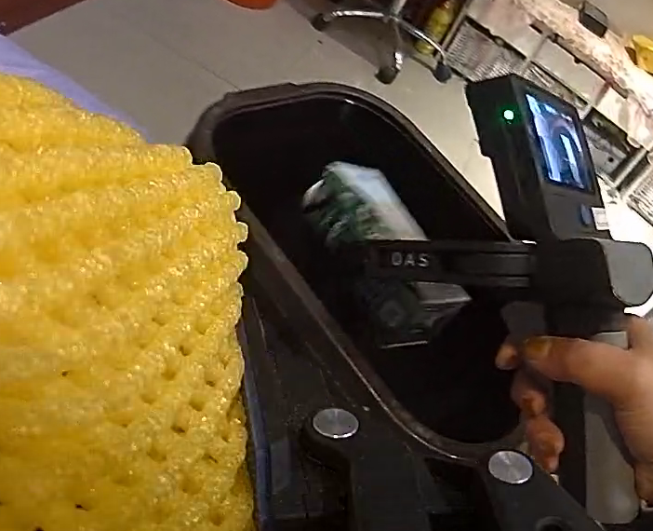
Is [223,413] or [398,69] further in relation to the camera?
[398,69]

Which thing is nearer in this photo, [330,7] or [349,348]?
[349,348]

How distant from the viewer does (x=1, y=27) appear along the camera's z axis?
1108 millimetres

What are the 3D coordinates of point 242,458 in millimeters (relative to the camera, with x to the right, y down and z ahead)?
(-11, 29, 81)

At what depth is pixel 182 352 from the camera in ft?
0.26

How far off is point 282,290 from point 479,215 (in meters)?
0.20

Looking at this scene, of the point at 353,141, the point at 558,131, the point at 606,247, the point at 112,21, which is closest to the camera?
the point at 606,247

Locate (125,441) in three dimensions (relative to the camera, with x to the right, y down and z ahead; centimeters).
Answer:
(-2.4, 2.2, 6.5)

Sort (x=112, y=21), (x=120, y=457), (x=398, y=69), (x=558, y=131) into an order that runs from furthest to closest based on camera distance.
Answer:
1. (x=398, y=69)
2. (x=112, y=21)
3. (x=558, y=131)
4. (x=120, y=457)

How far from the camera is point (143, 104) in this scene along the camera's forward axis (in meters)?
1.20

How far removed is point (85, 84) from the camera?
1160 millimetres

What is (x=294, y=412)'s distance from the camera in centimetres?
9.0

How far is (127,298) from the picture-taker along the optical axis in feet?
0.24

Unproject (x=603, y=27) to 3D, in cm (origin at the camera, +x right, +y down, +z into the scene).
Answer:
(101.8, -76.1, 171.8)

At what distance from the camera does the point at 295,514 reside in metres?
0.07

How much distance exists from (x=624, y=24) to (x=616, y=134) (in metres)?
0.43

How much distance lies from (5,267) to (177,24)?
157.8cm

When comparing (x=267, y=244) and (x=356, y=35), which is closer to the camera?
(x=267, y=244)

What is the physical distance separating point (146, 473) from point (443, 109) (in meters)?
1.81

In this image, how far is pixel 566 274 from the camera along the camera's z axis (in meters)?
0.22

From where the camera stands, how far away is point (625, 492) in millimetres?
216

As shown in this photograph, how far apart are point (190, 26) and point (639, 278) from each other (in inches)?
59.28

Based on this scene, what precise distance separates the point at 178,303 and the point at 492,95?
214 millimetres
